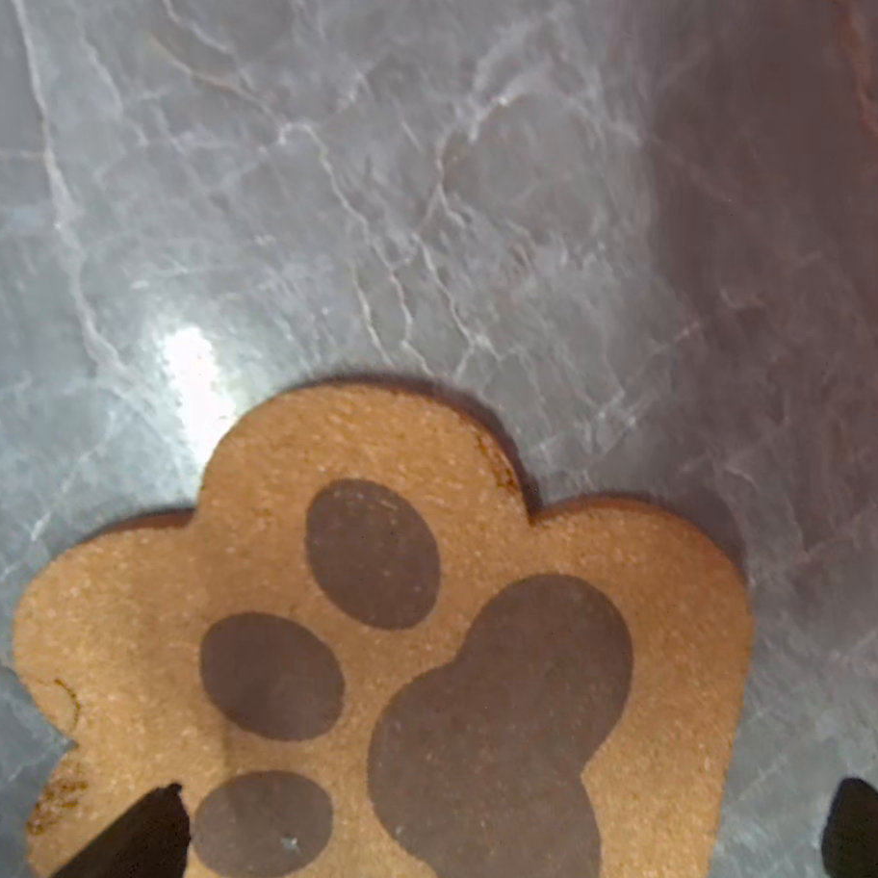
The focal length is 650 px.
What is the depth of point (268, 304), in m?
0.102
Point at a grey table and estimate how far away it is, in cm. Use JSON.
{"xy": [491, 129], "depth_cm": 9.9}
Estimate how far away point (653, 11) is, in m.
0.097
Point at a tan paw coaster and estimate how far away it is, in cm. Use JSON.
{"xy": [390, 678], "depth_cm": 11.0}
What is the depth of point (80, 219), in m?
0.097
